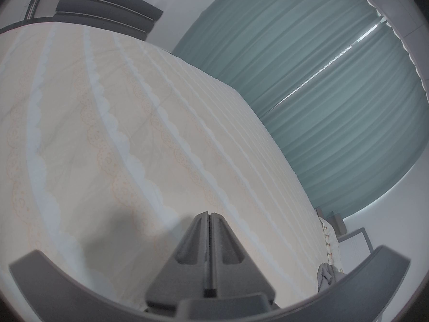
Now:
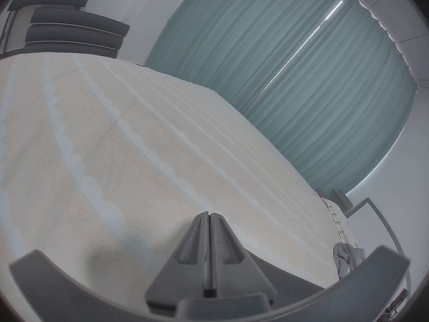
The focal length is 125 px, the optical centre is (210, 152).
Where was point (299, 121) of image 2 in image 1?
[313, 137]
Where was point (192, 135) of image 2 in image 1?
[217, 133]
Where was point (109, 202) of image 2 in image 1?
[150, 181]
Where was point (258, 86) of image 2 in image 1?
[280, 94]
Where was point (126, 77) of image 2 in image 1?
[162, 66]
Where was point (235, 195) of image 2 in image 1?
[247, 194]
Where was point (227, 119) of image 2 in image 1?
[246, 122]
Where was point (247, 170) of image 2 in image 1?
[258, 175]
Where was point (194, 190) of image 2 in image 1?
[217, 183]
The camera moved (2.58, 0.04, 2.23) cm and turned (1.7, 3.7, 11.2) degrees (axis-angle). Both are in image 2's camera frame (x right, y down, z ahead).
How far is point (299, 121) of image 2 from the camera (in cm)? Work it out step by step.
Same point in image 1: (313, 137)
Lens distortion: too large to triangulate
Estimated depth ~ 111.5 cm
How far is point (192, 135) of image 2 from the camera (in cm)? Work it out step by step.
Same point in image 1: (217, 133)
Lens distortion: small
Without the rotation = (217, 133) rotated by (-1.7, -3.7, -11.2) degrees = (206, 137)
Shift in x = 206 - 192 = 14 px
Pixels from centre = 206 - 210 = -4 px
Depth = (focal length * move right - pixels from centre * move ahead) / shift = (125 * 2.58 - (-4) * 2.23) / 14 = (322.5 - (-8.92)) / 14 = 331.42 / 14 = 23.7 cm
